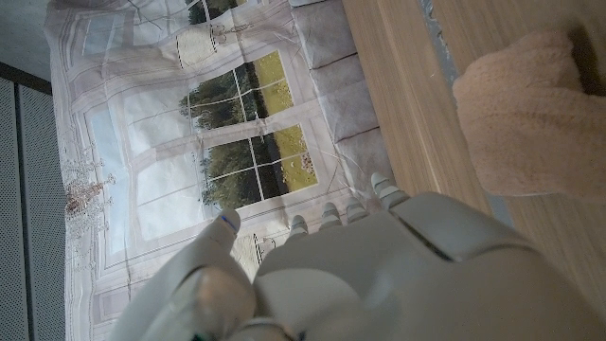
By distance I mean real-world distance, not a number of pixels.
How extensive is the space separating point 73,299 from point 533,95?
34.21 inches

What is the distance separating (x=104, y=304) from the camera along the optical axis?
1.628 feet

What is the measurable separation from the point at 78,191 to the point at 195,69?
17.59 inches

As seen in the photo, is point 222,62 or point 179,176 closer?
point 179,176

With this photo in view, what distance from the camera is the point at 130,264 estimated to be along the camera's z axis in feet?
1.58

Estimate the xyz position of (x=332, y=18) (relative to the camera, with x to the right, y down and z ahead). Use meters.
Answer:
(0.089, -0.375, 0.548)

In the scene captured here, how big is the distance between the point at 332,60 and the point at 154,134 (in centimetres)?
46.5

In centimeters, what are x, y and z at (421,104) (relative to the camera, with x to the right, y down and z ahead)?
(16.9, -8.9, 28.9)

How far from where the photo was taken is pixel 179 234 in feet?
1.51

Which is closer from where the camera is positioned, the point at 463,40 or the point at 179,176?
the point at 463,40

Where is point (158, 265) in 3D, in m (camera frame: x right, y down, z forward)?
(-0.309, 0.183, 0.466)

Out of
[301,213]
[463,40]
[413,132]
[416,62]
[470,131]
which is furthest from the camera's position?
[301,213]

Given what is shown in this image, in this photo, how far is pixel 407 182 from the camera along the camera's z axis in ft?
1.33

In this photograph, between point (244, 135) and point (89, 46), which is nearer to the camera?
point (244, 135)

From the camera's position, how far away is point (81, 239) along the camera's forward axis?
560mm

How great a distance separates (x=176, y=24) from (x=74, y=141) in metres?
0.42

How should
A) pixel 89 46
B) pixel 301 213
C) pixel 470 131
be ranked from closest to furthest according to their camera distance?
pixel 470 131 → pixel 301 213 → pixel 89 46

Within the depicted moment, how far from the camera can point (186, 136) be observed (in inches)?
19.70

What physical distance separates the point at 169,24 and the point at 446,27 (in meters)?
0.75

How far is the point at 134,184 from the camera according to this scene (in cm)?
50.8

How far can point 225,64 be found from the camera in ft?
1.86

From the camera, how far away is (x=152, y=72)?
1.900 ft

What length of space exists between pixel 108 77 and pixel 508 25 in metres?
0.81
